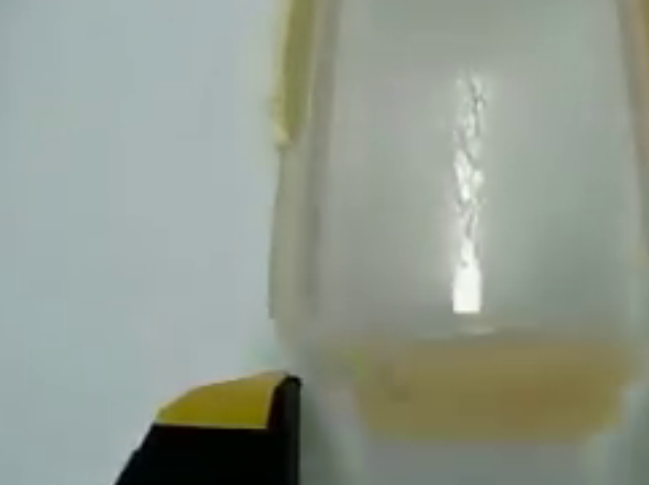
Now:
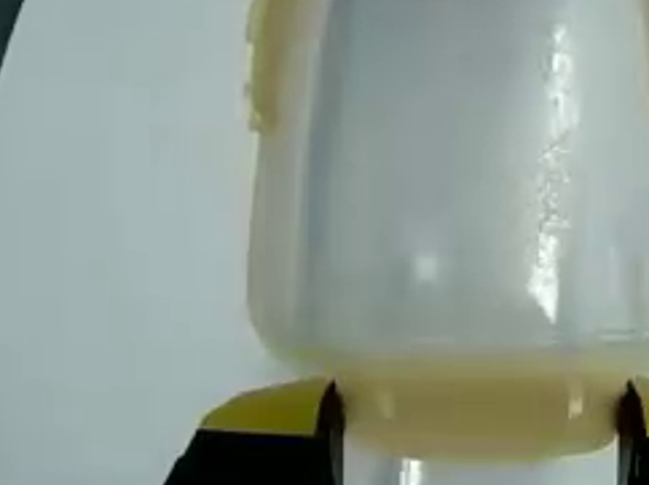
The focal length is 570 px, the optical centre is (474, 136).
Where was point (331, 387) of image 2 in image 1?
on the gripper
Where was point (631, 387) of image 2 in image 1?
on the gripper
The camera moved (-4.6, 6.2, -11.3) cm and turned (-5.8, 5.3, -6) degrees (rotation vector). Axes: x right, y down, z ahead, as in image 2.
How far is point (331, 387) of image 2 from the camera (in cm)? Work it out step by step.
In image 1: it moves with the camera, so can't triangulate
Estimated depth ~ 10.7 cm
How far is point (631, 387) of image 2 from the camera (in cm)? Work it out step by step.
In image 1: it moves with the camera, so can't triangulate
Estimated depth ~ 10.7 cm
